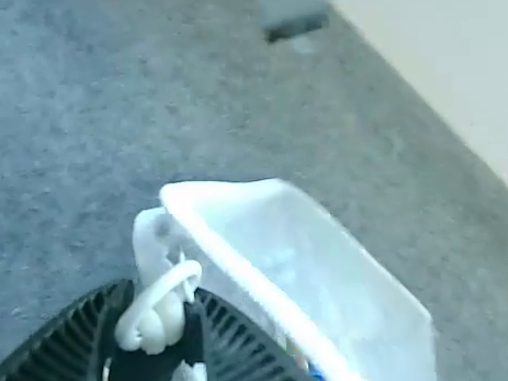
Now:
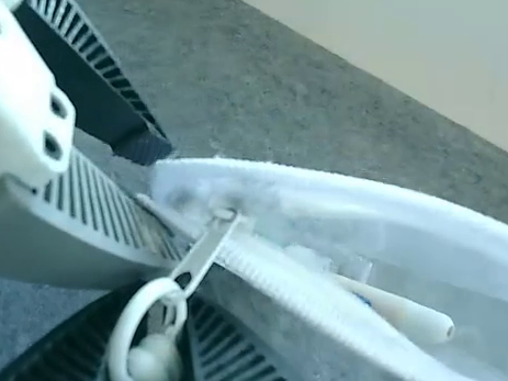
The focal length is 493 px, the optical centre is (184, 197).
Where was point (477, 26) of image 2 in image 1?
out of view
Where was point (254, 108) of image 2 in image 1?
[344, 151]
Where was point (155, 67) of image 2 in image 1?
[254, 79]
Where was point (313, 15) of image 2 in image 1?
[426, 73]
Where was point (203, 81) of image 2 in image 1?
[299, 108]
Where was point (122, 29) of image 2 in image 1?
[231, 30]
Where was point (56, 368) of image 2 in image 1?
on the gripper
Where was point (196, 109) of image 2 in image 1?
[286, 134]
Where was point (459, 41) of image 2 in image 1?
out of view
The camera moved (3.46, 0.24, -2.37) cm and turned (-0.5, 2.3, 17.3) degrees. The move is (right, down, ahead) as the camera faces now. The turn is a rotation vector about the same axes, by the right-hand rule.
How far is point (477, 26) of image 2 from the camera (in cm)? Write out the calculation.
Same point in image 1: out of view, so can't triangulate
Depth ≈ 42.1 cm
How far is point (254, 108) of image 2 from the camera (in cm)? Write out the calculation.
Same point in image 1: (344, 151)
Lens distortion: small
Without the rotation = (344, 151) rotated by (0.5, -2.3, -17.3) degrees = (302, 105)
Parallax in x = 302 - 254 = 48 px
Pixels from centre = 302 - 184 = 118 px
Depth = (focal length × move right - pixels from centre × move ahead) / parallax = (493 × 3.46 - 118 × (-2.37)) / 48 = (1705.78 - (-279.66)) / 48 = 1985.44 / 48 = 41.4 cm
